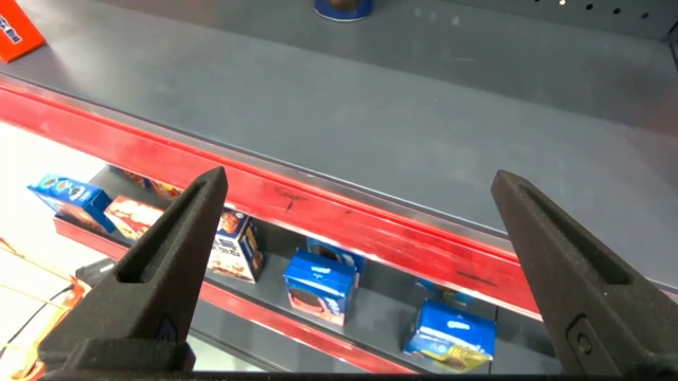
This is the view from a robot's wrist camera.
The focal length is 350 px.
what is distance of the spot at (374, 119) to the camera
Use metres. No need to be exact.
0.26 metres
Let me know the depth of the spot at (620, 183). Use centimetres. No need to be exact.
22 centimetres
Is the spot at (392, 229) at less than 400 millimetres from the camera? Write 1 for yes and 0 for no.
1
